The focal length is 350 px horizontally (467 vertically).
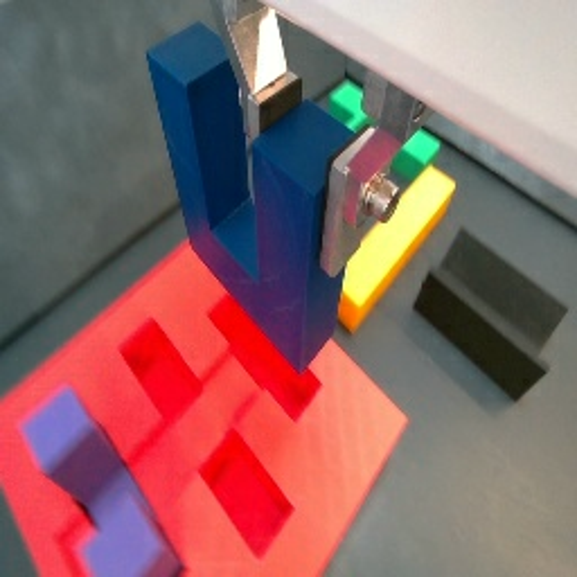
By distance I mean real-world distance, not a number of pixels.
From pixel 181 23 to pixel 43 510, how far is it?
40.8 cm

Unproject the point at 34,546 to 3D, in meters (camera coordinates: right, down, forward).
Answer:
(-0.157, 0.122, 0.223)

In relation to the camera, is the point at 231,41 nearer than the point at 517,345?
Yes

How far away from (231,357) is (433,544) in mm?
200

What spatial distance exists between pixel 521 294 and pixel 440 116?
0.256 m

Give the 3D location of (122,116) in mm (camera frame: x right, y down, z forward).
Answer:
(-179, -148, 395)

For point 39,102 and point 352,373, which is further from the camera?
point 39,102

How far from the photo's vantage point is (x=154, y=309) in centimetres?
30.7

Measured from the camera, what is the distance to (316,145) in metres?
0.135

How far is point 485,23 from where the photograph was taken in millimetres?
56

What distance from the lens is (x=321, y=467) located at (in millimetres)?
253

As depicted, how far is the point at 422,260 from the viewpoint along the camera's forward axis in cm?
41.8

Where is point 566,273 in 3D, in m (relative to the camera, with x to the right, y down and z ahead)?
(0.342, -0.016, 0.419)

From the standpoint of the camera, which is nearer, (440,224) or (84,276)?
(84,276)

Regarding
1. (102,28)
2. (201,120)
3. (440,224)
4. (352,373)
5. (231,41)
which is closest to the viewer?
(231,41)

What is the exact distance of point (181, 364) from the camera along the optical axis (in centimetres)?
32.4

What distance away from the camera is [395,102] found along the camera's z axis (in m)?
0.108

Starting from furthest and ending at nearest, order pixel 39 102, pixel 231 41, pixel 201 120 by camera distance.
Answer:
pixel 39 102
pixel 201 120
pixel 231 41

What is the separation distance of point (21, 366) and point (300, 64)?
0.452m

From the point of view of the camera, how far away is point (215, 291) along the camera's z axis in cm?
31.9

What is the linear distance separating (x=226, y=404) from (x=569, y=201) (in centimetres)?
47.1

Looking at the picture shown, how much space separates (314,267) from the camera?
0.150m

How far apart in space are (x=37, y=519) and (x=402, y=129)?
0.276m
